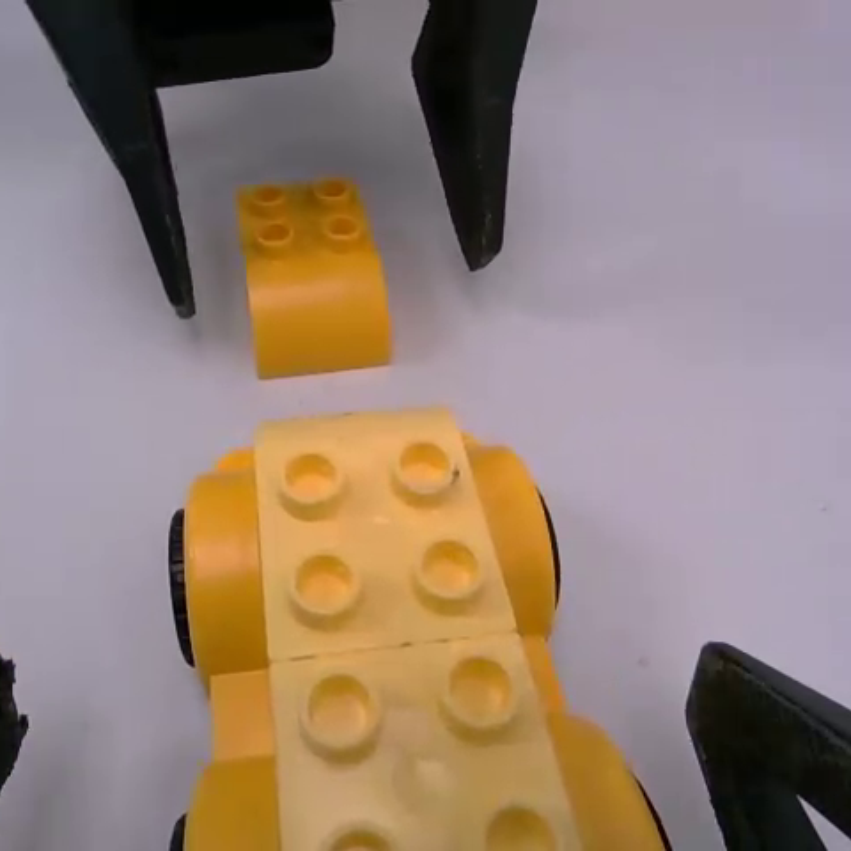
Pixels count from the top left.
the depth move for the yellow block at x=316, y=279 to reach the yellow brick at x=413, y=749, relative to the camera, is closer
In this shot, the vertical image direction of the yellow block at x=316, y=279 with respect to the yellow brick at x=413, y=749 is up.
